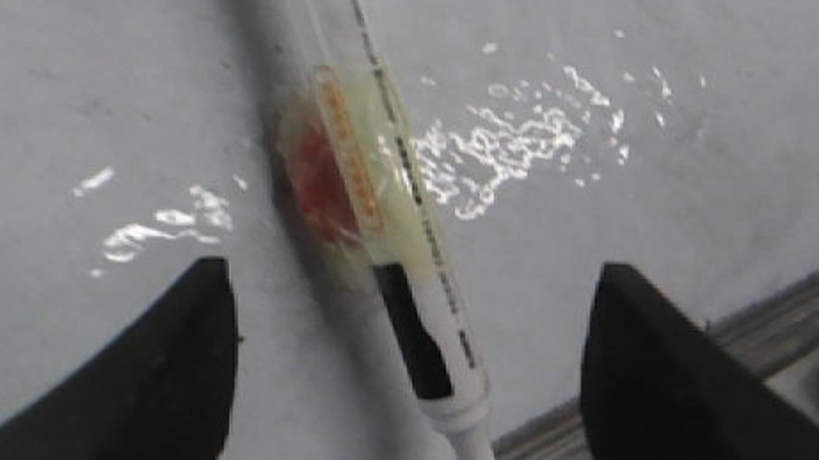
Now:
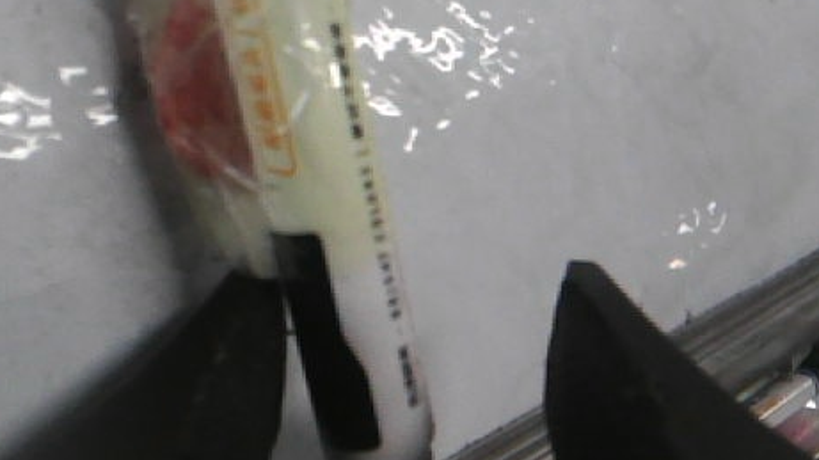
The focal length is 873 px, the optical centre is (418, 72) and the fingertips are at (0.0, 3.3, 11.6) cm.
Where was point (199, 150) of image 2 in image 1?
[325, 221]
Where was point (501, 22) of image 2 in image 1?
[522, 119]
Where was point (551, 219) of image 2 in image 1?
[579, 254]
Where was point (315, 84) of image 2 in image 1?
[389, 174]
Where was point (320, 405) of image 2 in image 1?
[412, 371]
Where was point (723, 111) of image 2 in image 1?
[718, 163]
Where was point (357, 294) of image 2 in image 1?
[428, 298]
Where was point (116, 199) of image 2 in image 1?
[276, 259]
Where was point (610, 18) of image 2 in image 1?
[608, 105]
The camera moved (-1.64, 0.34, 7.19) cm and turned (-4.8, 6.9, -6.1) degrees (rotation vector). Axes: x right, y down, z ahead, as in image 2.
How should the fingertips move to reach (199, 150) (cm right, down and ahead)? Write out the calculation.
Same point in image 1: (325, 221)
Lens distortion: small, but the point shifts too little to triangulate reliably
Estimated depth ≈ 10.6 cm
Right of the camera = (x − centre x) × depth / focal length = (199 − 418) × 10.6 / 873 = -2.7 cm
Down from the camera = (y − centre y) × depth / focal length = (150 − 72) × 10.6 / 873 = 0.9 cm
From the fingertips = (right, down, depth) − fingertips = (-2.7, 0.9, 10.6) − (0.0, 3.3, 11.6) = (-2.7, -2.4, -1.0) cm
If I closed now, would that point be between the fingertips? no
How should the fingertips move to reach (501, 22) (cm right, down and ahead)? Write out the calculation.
Same point in image 1: (522, 119)
Lens distortion: small
With the camera's turn undone = (522, 119) rotated by (4.8, -6.9, 6.1) degrees = (415, 51)
Parallax in x = 415 − 501 = -86 px
Pixels from centre = 415 − 418 = -3 px
Depth = (focal length × move right − pixels from centre × move ahead) / parallax = (873 × (-1.64) − (-3) × 7.19) / (-86) = (-1431.72 − (-21.57)) / (-86) = -1410.15 / (-86) = 16.4 cm
Right of the camera = (x − centre x) × depth / focal length = (501 − 418) × 16.4 / 873 = 1.6 cm
Down from the camera = (y − centre y) × depth / focal length = (22 − 72) × 16.4 / 873 = -0.9 cm
From the fingertips = (right, down, depth) − fingertips = (1.6, -0.9, 16.4) − (0.0, 3.3, 11.6) = (1.6, -4.2, 4.8) cm
If I closed now, would that point be between the fingertips? no
